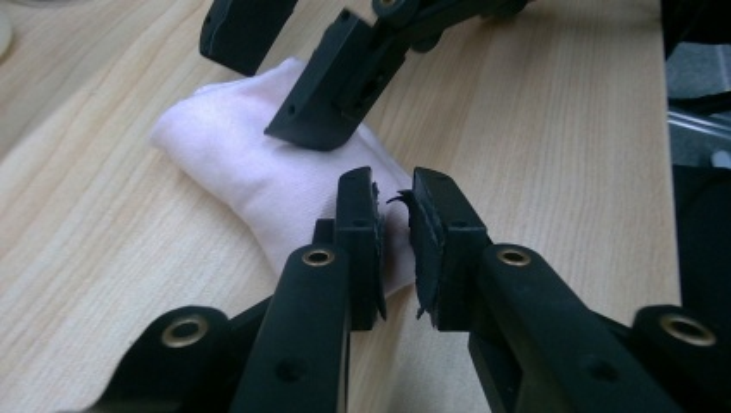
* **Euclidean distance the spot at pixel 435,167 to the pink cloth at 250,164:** 2.8 inches
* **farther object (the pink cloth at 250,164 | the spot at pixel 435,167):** the spot at pixel 435,167
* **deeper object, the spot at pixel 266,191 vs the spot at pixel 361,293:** the spot at pixel 266,191
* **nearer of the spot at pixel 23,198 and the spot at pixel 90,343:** the spot at pixel 90,343
